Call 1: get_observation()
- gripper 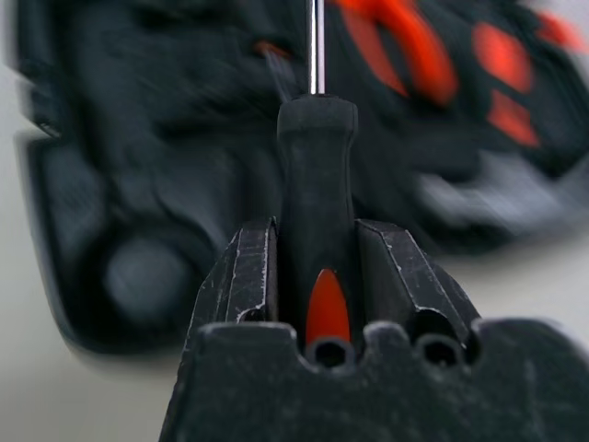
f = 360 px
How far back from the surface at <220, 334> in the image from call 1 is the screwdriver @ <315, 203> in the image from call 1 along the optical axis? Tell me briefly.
3.5 cm more distance.
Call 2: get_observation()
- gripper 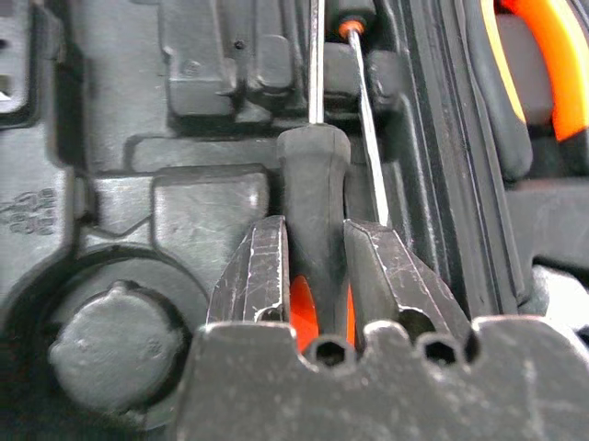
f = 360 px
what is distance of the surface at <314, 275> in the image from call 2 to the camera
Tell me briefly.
Approximately 10.0 cm.
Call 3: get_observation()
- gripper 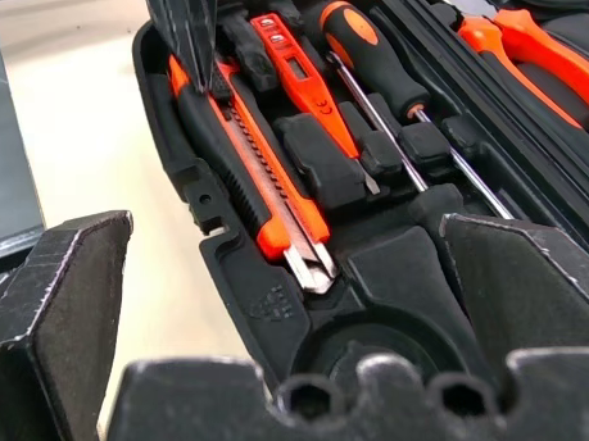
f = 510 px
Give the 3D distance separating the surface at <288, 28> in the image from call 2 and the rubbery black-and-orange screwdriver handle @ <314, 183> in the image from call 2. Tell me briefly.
Somewhere around 6.4 cm.
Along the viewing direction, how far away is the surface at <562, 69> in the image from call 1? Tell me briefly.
I'd say 22.8 cm.
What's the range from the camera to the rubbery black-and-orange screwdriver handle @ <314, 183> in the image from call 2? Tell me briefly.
Its depth is about 10.4 cm.
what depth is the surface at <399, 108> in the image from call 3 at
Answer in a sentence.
The surface at <399, 108> in the image from call 3 sits about 24.1 cm away.
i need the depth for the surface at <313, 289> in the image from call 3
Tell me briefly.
It's roughly 19.1 cm from the lens.
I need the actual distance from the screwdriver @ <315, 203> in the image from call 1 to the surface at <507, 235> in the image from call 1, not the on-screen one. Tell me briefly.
That's roughly 12.5 cm.
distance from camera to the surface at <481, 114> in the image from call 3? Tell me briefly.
Maybe 23.4 cm.
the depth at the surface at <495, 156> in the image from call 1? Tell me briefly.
About 19.5 cm.
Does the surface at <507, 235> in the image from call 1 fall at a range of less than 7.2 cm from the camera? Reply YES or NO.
NO
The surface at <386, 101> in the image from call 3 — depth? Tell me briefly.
Its depth is about 24.7 cm.
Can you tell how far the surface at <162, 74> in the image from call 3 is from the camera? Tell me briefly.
Looks like 24.7 cm.
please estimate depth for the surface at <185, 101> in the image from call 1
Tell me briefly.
About 17.9 cm.
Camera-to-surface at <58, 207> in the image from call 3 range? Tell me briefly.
Looks like 22.2 cm.
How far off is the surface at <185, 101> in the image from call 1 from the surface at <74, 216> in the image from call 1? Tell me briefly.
They're about 7.4 cm apart.
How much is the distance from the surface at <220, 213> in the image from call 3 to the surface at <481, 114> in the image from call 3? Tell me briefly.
~12.6 cm
